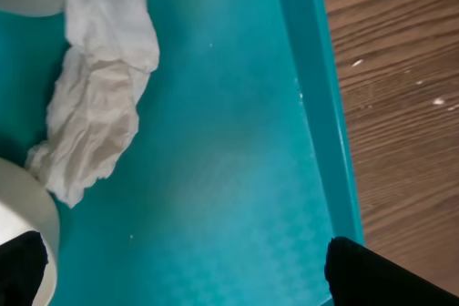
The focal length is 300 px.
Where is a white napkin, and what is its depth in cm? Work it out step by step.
Pixel: (111, 58)
Edges: (57, 80), (138, 100)
Span in pixels = sqrt((138 - 57)^2 + (100 - 80)^2) = 83 px
Physical span: about 4.2 cm
Depth = focal length * physical span / span in pixels = 300 * 4.2 / 83 = 15.2 cm
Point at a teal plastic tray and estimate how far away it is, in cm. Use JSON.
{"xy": [220, 207], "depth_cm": 21.3}
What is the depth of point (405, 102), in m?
0.192
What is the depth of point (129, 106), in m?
0.156
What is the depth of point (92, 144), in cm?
16.3
